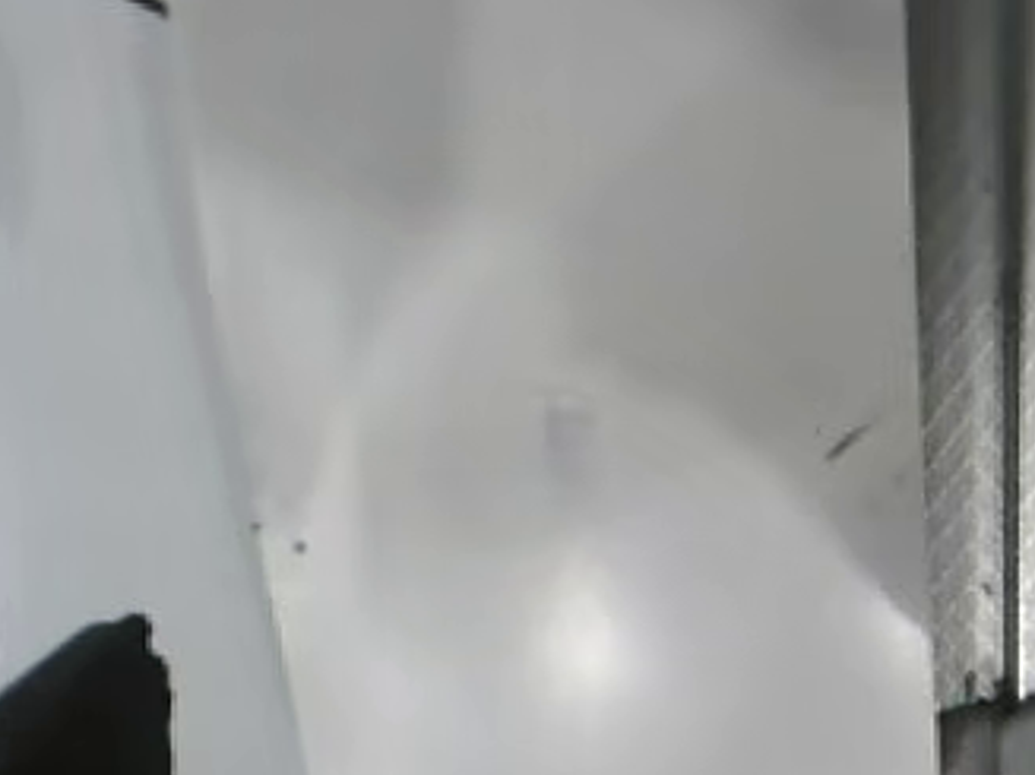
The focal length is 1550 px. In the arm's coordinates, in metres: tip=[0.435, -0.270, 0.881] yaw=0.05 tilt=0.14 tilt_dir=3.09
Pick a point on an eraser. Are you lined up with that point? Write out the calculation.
Eraser: pixel (590, 415)
Spot straight below the gripper: (632, 598)
Error right in the picture: about -0.003 m
Error up in the picture: about 0.017 m
Picture right, in the arm's axes = (cos(yaw), sin(yaw)) = (cos(0.05), sin(0.05)) = (0.999, 0.050)
Picture up, in the arm's axes = (-sin(yaw), cos(yaw)) = (-0.050, 0.999)
Move = error right * picture right + error up * picture up = -0.003 * (0.999, 0.050) + 0.017 * (-0.050, 0.999) = (-0.004, 0.017) m
Target = tip + move = (0.435, -0.270) + (-0.004, 0.017) = (0.431, -0.253) m
Length of the move = sqrt((-0.004)^2 + 0.017^2) = 0.017 m
Lined up (within 0.02 m)? 0.017 < 0.02, so yes
